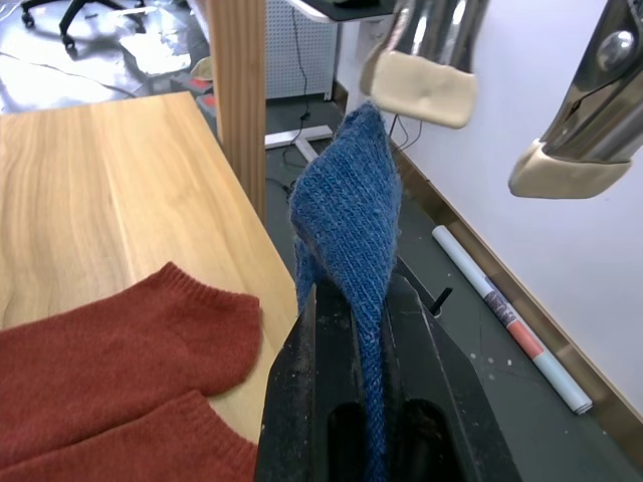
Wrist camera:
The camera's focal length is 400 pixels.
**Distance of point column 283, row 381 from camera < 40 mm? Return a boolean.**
false

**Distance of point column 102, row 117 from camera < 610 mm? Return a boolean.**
true

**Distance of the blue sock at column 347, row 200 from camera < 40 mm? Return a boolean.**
false

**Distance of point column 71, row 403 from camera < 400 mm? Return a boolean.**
true

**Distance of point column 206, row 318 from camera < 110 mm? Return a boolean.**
false

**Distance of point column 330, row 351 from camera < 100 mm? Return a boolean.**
true

